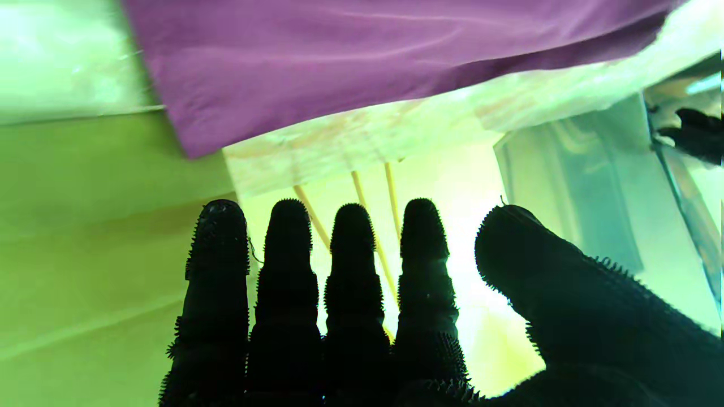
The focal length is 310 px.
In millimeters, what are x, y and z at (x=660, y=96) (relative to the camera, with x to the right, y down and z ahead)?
(819, -300, 821)

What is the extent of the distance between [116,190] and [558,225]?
74.4 centimetres

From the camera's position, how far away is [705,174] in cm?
134.5

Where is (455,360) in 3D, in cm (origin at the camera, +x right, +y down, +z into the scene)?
(2.9, 4.5, 9.1)

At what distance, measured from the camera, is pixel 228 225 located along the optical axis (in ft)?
0.314

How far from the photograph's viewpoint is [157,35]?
5.00 inches

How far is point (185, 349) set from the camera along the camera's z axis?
3.10 inches

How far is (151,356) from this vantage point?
144 mm

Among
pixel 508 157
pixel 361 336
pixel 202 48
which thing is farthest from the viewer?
pixel 508 157

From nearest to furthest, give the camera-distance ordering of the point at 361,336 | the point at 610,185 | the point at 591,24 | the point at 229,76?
1. the point at 361,336
2. the point at 229,76
3. the point at 591,24
4. the point at 610,185

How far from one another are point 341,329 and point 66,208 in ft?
0.484

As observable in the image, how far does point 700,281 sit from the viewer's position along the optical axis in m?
0.773

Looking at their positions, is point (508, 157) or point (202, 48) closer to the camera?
point (202, 48)

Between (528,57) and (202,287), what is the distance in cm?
33.2

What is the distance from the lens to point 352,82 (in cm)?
22.0

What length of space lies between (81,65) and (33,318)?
109 millimetres

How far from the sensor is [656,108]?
0.817m

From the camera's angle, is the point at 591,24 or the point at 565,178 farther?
the point at 565,178

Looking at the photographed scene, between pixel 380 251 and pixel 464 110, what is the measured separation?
0.799 feet

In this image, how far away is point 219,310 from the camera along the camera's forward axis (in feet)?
0.277

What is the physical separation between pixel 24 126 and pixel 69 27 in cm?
6.9

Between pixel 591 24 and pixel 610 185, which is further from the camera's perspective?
pixel 610 185

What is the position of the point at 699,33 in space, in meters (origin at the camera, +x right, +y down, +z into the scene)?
(0.469, -0.238, 0.411)
